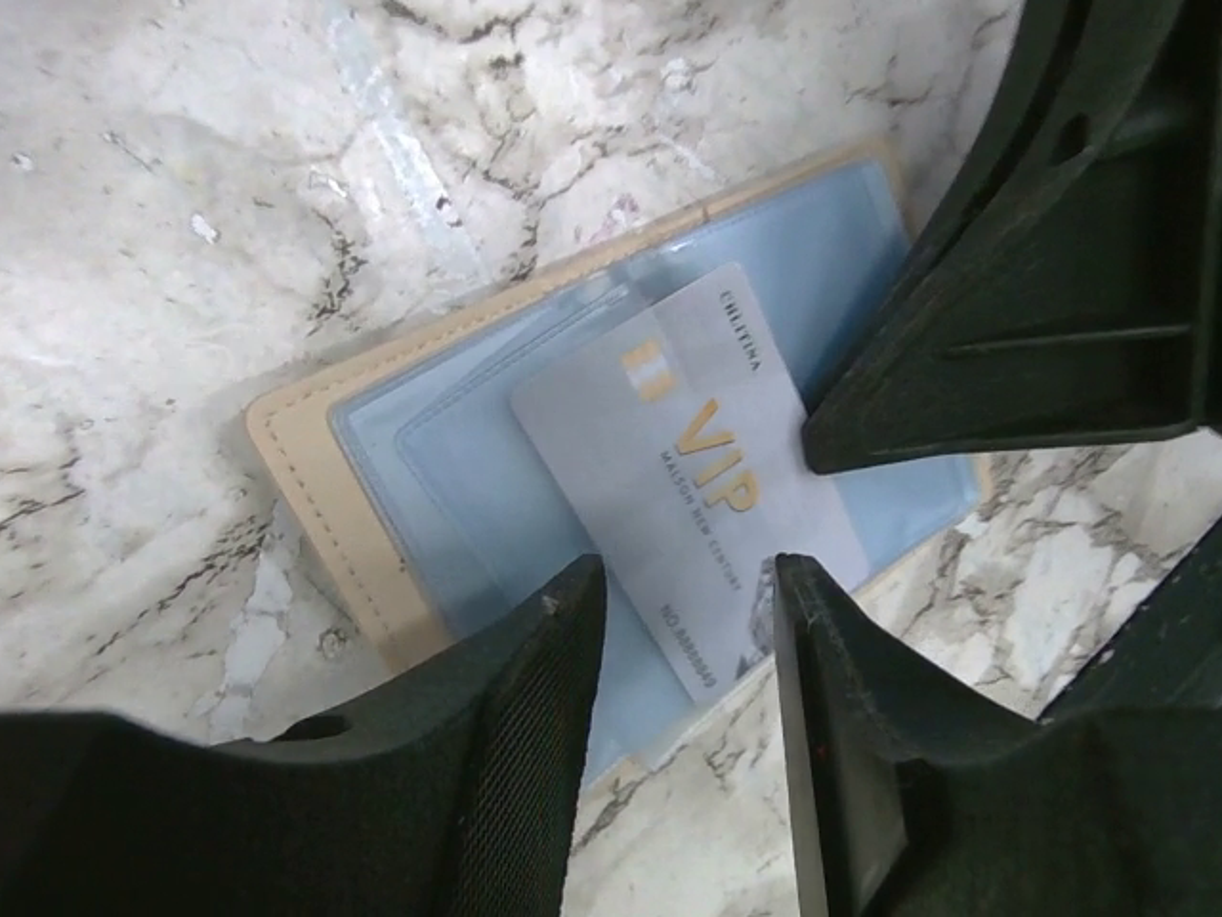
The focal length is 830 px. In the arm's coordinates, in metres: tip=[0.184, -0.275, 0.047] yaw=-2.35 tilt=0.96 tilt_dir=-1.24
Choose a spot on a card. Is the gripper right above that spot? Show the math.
Card: at (686, 488)
Spot straight below the gripper: (622, 552)
Offset right in the picture ≈ 0.014 m
Offset up in the picture ≈ 0.013 m
Picture right, in the arm's axes = (cos(yaw), sin(yaw)) = (cos(-2.35), sin(-2.35)) = (-0.703, -0.711)
Picture up, in the arm's axes = (-sin(yaw), cos(yaw)) = (0.711, -0.703)
Move = offset right × picture right + offset up × picture up = 0.014 × (-0.703, -0.711) + 0.013 × (0.711, -0.703) = (-0.001, -0.019) m
Goal = tip + move = (0.184, -0.275) + (-0.001, -0.019) = (0.183, -0.294) m
Length of the move = √((-0.001)² + (-0.019)²) = 0.019 m
Lined up (within 0.02 m)? 0.019 < 0.02, so yes
